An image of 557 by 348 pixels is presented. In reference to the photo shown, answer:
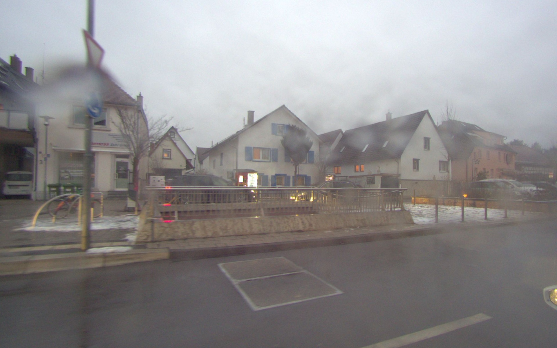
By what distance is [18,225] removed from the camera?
713cm

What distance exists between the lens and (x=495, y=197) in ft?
48.2

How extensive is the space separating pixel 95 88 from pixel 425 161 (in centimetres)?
3387

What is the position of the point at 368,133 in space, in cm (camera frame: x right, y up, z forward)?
(1195, 560, 3870)

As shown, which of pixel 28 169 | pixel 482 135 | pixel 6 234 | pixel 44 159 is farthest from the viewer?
pixel 482 135

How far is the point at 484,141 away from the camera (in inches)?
1807

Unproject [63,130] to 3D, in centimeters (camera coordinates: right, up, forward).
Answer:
(-1392, 283, 1828)

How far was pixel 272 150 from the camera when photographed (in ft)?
83.2

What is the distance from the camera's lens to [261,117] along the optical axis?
24.9m

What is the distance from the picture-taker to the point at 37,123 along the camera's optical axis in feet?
58.1

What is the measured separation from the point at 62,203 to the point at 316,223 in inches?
334

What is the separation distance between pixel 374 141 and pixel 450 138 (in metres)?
17.6

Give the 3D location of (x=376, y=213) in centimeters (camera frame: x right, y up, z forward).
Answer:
(284, -105, 841)

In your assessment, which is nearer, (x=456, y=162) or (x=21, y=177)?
(x=21, y=177)

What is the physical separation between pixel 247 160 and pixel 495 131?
148ft

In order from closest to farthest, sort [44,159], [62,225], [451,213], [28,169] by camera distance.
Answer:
[62,225] → [451,213] → [44,159] → [28,169]

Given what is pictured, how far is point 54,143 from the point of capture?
59.2ft

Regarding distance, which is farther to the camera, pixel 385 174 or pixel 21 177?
pixel 385 174

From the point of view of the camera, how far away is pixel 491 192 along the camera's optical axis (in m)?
16.5

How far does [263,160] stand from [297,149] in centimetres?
329

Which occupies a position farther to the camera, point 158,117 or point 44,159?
point 44,159

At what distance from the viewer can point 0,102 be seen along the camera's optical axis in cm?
1974

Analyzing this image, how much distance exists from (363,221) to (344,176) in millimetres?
31671
